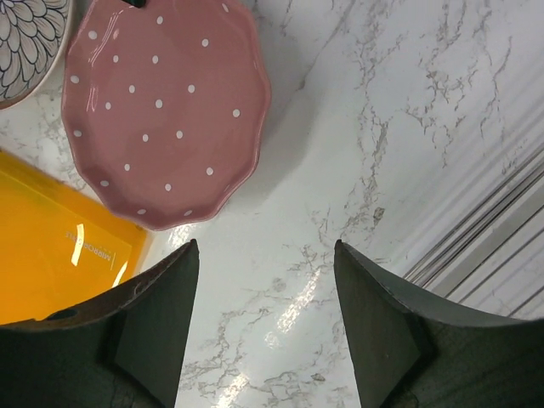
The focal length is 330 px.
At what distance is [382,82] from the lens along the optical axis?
253mm

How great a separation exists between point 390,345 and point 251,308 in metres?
0.242

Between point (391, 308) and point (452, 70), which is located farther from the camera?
point (452, 70)

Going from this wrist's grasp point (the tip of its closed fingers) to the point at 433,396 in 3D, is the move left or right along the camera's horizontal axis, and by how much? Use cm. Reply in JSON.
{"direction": "right", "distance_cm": 3.4}

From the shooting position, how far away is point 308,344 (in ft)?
0.996

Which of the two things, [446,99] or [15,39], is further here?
[15,39]

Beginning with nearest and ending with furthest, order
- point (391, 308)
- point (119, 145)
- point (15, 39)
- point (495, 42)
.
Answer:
point (391, 308) < point (495, 42) < point (119, 145) < point (15, 39)

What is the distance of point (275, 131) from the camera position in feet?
0.912

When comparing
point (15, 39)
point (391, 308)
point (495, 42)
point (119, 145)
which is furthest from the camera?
point (15, 39)

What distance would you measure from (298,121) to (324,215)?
0.081 m

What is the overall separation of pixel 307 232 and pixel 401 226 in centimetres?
7.7

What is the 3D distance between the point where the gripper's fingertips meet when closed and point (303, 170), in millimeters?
142

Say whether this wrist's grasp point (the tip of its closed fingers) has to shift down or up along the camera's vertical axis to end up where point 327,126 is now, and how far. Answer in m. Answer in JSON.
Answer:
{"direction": "up", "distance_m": 0.084}

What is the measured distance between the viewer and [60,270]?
0.350 metres

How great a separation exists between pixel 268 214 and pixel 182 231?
0.086 m

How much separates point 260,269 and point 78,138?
195mm

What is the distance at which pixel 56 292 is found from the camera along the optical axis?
358 mm

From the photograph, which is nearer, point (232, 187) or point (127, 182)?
point (232, 187)

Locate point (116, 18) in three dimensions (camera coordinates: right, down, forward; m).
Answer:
(-0.124, -0.150, 0.264)

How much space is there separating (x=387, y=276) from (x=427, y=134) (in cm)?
18.7

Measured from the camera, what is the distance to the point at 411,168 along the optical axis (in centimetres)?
25.9

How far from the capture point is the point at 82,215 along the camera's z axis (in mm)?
313

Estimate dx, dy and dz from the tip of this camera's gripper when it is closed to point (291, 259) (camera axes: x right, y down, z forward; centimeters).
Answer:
(2.0, 2.8, 14.5)

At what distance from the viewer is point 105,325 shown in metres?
0.066

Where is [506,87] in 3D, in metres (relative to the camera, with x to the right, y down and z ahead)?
(0.169, -0.084, 0.236)

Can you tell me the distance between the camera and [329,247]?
28.4 centimetres

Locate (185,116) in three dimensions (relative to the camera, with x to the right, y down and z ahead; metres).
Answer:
(-0.069, -0.072, 0.270)
